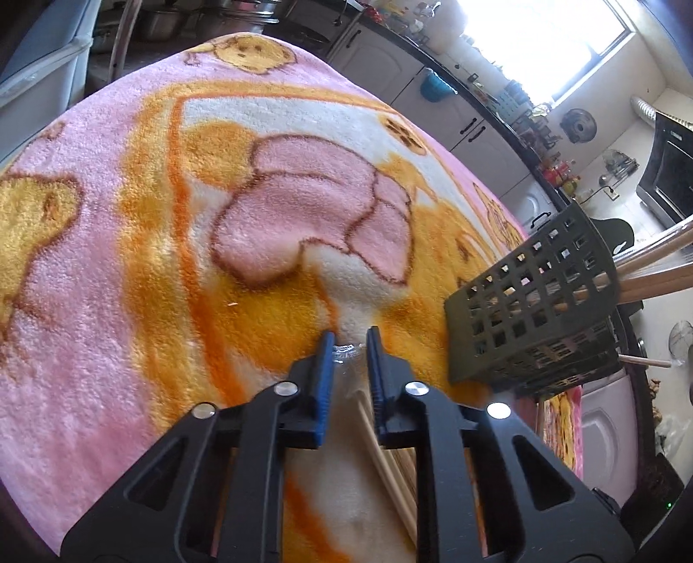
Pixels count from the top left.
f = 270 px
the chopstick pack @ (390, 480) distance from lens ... 10 centimeters
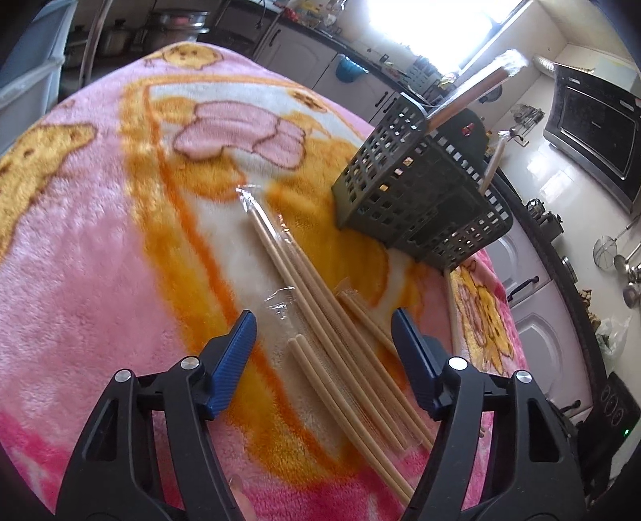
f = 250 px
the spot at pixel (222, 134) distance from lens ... 20 centimeters
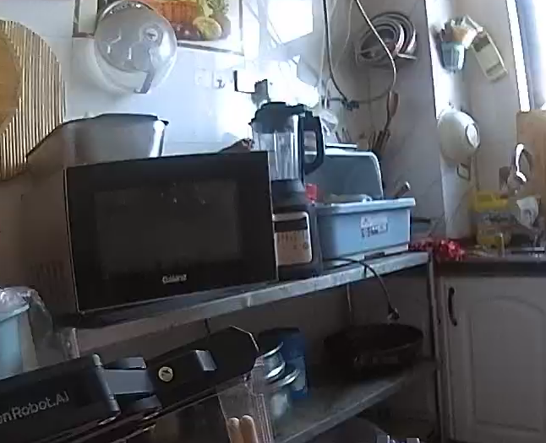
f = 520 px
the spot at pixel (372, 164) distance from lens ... 173 centimeters
